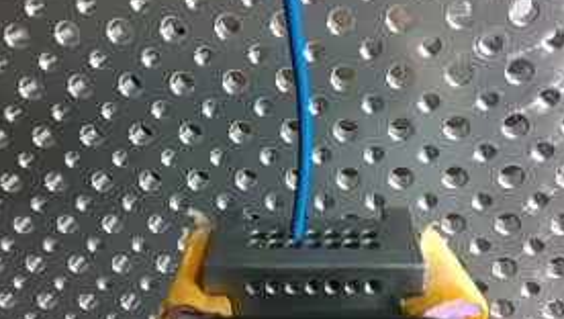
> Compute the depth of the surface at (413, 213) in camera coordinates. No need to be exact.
Roughly 9 inches.
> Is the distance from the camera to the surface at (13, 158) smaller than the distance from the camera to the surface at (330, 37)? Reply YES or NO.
NO.
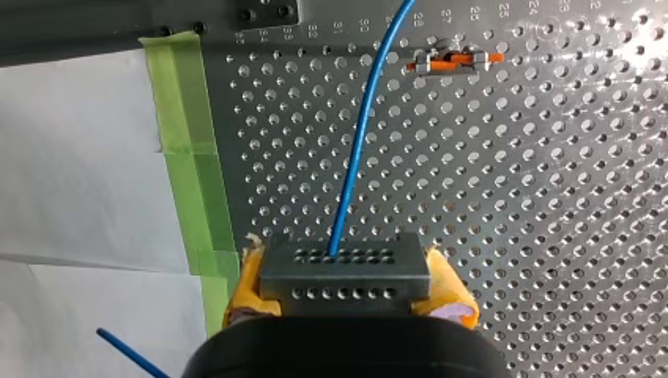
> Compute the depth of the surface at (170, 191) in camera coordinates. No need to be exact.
Roughly 17 inches.
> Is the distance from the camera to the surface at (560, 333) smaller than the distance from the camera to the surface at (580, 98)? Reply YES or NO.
NO.
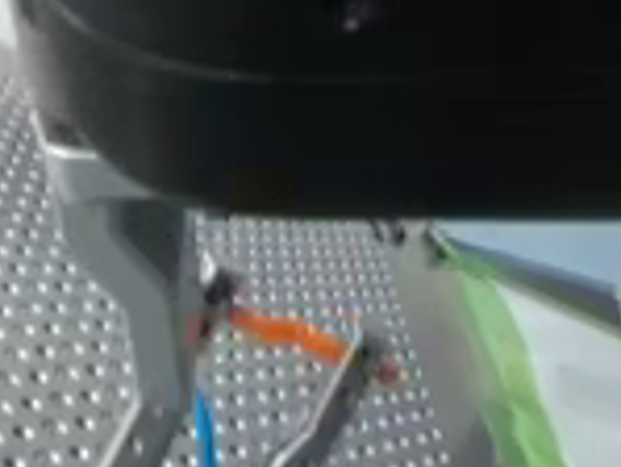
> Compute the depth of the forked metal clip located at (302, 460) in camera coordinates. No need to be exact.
Roughly 7 inches.
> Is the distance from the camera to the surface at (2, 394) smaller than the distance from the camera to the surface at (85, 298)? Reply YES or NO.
YES.
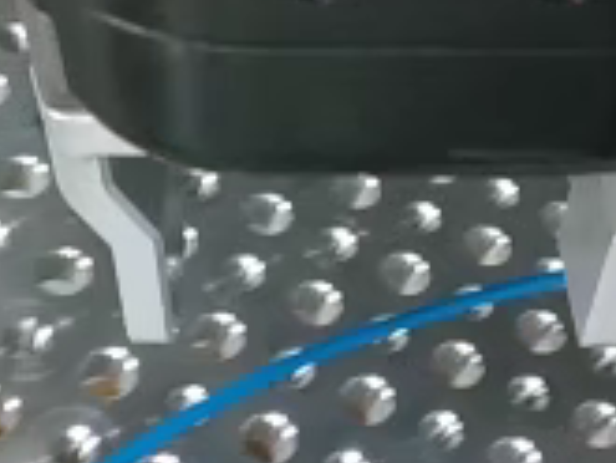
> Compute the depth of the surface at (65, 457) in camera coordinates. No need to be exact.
Roughly 7 inches.
